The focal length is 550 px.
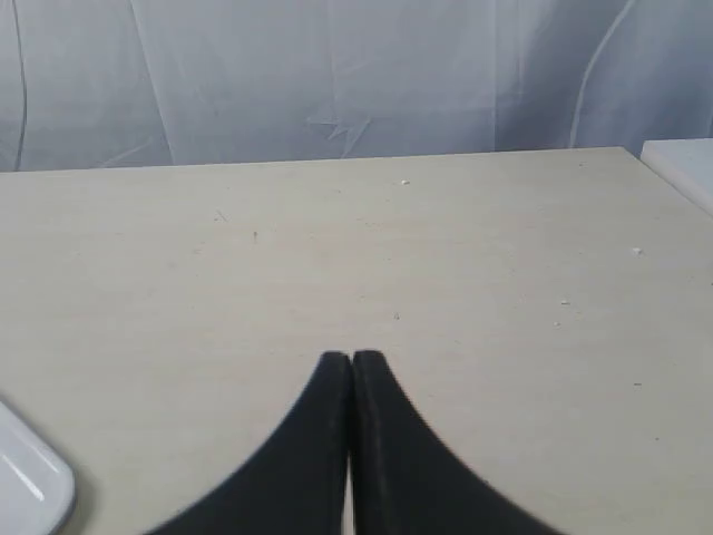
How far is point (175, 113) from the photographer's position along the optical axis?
78.5cm

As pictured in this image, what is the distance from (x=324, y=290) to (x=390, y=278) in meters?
0.06

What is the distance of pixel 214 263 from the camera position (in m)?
0.49

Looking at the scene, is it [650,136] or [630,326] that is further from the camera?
[650,136]

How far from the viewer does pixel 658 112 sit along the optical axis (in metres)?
0.78

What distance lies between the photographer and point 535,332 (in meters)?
0.40

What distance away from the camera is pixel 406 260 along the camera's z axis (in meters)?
0.49

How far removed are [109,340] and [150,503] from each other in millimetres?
145

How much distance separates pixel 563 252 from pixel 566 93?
0.36 metres

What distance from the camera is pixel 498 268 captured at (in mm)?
474

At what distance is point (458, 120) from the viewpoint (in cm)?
78.0

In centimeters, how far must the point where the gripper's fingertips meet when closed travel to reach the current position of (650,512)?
24.5

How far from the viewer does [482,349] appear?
1.267 feet

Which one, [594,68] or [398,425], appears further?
[594,68]

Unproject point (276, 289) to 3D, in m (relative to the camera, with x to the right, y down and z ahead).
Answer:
(-0.064, 0.035, 0.452)

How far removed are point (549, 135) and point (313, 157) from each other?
343mm

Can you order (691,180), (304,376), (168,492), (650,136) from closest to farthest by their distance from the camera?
(168,492), (304,376), (691,180), (650,136)

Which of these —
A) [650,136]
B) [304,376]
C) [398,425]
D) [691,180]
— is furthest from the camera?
[650,136]

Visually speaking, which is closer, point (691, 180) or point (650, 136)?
point (691, 180)

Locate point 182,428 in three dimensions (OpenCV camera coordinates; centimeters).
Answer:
(-10.4, 10.9, 33.3)

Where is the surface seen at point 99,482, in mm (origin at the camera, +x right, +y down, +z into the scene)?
(-139, 129, 303)

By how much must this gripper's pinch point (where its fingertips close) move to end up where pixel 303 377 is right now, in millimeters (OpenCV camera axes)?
(-34, 55, 246)

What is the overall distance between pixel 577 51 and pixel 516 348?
510mm

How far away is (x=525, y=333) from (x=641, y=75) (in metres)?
0.53

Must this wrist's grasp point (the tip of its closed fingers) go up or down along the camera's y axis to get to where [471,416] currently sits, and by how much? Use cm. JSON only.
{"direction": "down", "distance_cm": 7.2}

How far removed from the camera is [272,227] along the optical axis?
0.54m

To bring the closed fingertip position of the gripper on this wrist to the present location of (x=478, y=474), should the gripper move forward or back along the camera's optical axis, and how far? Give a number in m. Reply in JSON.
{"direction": "forward", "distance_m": 0.184}
